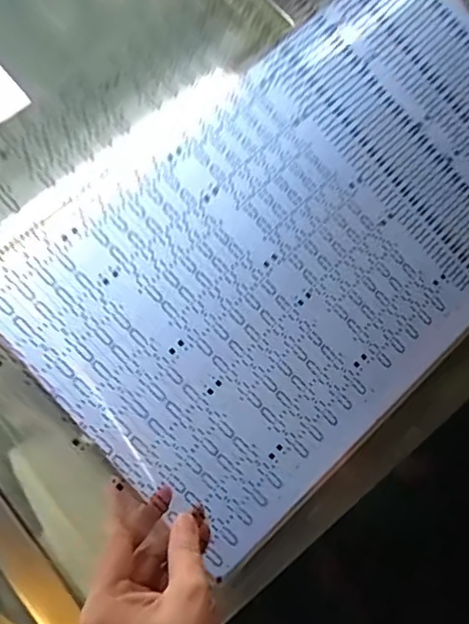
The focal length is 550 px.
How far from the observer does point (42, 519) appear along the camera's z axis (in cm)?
44.8

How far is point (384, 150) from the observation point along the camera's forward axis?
0.453 m

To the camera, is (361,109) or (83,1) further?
(83,1)

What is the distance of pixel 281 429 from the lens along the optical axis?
15.93 inches

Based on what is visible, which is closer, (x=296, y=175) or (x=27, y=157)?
(x=27, y=157)

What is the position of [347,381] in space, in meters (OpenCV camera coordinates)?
(0.090, 0.056, 0.424)

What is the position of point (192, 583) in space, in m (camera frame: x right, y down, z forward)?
(-0.023, 0.153, 0.303)

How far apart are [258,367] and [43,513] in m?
0.213

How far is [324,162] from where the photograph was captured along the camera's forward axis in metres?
0.441

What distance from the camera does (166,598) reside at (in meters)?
0.300

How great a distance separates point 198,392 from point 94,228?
0.135m

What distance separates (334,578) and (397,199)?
871 millimetres

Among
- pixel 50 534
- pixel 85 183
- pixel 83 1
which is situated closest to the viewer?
pixel 85 183

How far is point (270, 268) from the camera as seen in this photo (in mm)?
422

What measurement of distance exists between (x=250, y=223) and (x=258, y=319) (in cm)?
7.4

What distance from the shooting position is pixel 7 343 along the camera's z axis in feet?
1.140

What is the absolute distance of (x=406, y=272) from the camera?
0.444m

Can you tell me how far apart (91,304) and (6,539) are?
8.33 inches

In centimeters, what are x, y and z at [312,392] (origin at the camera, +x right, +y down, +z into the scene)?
(6.1, 6.3, 41.6)

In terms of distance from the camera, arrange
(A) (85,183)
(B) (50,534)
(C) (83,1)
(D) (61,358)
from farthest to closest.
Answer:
(C) (83,1)
(B) (50,534)
(A) (85,183)
(D) (61,358)

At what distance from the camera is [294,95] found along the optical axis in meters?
0.447

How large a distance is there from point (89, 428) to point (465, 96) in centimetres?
39.8

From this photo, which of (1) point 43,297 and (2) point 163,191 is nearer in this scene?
(1) point 43,297
